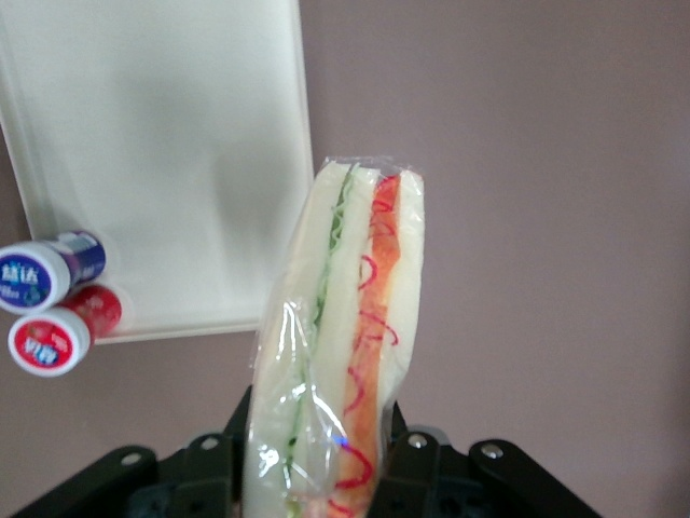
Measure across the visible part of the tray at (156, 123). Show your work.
True size ≈ 27.2 cm
Opposite edges: (15, 175), (309, 150)
Apparent size = √((309 - 15)² + (175 - 150)²) = 295 px
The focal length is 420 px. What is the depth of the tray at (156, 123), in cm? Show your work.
Depth = focal length · true size / apparent size = 420 · 27.2 / 295 = 38.7 cm
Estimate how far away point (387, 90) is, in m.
0.387
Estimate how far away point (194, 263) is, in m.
0.412
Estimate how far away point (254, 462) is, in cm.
12.3
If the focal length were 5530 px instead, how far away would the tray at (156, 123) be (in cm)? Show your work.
Depth = focal length · true size / apparent size = 5530 · 27.2 / 295 = 509.9 cm
